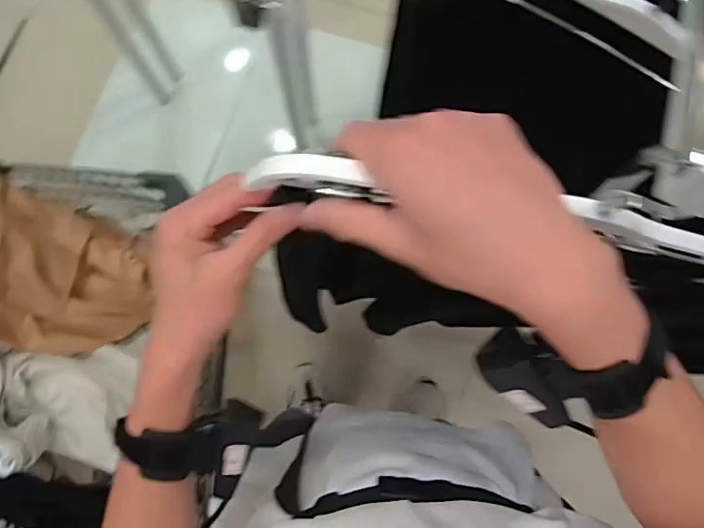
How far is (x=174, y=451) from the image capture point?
1.206 feet

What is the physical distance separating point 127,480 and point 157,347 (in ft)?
0.321

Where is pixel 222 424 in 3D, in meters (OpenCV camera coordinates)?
(-0.088, 0.107, 0.386)

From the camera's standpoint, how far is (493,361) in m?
0.300

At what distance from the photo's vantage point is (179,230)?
346 millimetres

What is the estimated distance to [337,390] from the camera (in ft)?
4.749

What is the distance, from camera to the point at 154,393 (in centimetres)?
35.7

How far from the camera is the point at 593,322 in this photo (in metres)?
0.261

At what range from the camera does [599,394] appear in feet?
0.908

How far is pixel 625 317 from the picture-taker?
262 millimetres

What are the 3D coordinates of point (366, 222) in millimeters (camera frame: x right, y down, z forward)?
(7, -21, 299)

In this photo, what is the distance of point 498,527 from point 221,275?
23.4 centimetres

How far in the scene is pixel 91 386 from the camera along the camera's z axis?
2.289 ft

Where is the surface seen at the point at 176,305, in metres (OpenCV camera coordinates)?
(-0.107, 0.024, 0.354)
